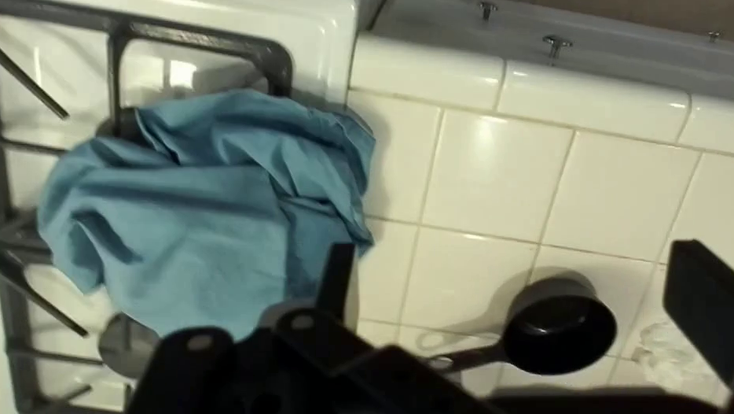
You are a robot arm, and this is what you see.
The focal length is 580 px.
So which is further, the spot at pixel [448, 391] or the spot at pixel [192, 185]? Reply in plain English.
The spot at pixel [192, 185] is deeper.
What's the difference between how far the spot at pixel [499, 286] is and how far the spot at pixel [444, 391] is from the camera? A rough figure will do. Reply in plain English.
Roughly 46 centimetres.
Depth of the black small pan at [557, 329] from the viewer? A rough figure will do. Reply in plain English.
I'd say 54 centimetres.
